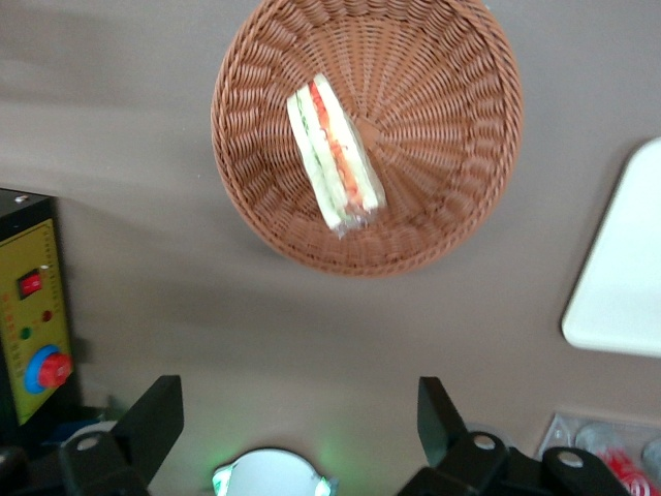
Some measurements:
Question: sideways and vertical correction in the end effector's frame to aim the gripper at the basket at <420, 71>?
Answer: Go 10.0 cm right and 19.0 cm up.

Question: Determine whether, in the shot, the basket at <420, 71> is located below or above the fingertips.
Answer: In the shot, the basket at <420, 71> is above the fingertips.

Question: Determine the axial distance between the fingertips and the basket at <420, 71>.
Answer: The basket at <420, 71>: 26.4 cm.

